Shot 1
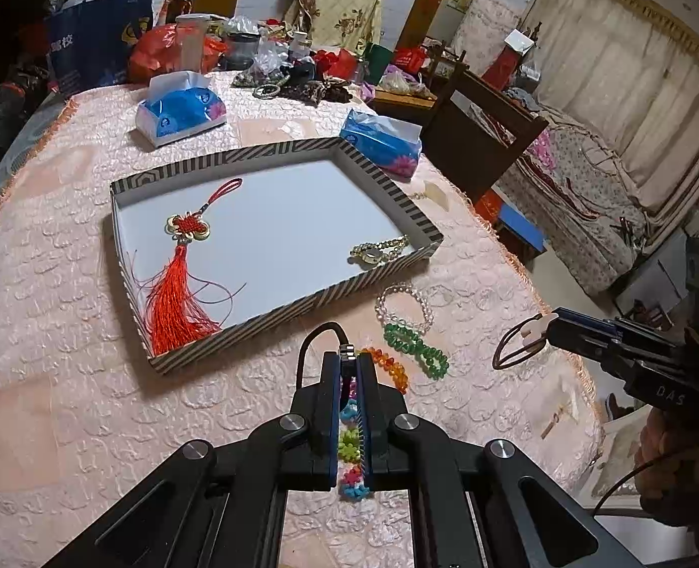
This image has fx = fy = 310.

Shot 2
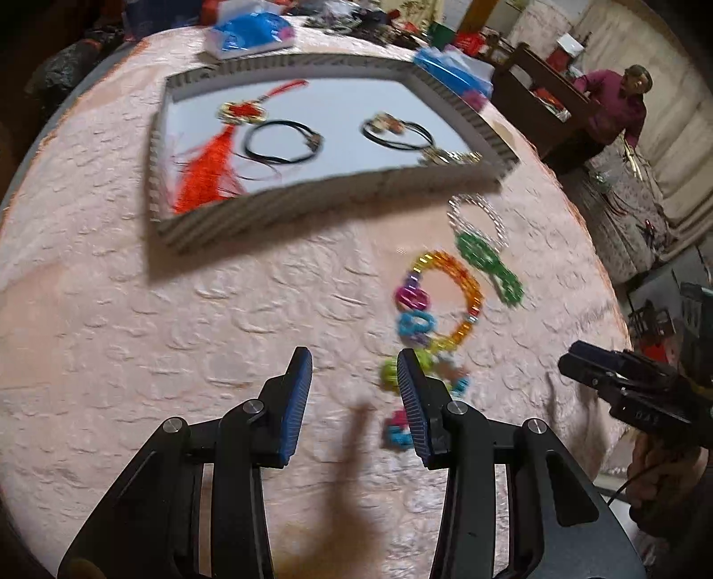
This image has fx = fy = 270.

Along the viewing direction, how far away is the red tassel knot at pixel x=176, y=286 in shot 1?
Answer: 10.0 inches
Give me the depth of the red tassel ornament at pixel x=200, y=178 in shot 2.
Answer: 6.6 inches
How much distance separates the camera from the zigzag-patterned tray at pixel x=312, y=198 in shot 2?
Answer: 6.5 inches
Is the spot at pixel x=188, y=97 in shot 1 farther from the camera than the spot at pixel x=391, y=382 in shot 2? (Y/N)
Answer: Y
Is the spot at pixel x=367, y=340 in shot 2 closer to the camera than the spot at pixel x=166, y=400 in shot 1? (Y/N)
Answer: Y
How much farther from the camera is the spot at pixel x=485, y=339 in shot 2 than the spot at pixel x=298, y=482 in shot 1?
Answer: 4.5 inches
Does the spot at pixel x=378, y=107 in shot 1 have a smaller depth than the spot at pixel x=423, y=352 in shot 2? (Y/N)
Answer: N
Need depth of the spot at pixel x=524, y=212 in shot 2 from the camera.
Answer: 10.0 inches
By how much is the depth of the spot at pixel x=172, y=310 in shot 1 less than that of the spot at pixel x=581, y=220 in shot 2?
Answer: 2.3 inches
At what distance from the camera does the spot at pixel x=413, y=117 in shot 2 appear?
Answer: 10.6 inches
